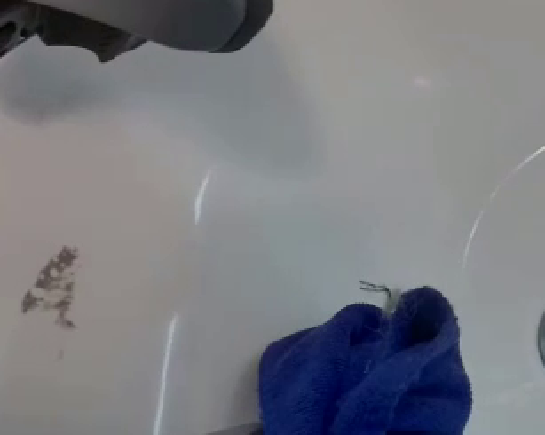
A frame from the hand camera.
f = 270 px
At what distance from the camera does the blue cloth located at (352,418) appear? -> The depth is 64 mm.
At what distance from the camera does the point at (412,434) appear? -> The depth is 59 mm.
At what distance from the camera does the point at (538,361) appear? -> The depth is 107 mm.
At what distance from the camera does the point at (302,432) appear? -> The depth is 66 mm.
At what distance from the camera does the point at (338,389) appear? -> The depth is 78 mm.
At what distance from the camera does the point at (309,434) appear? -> The depth is 65 mm.
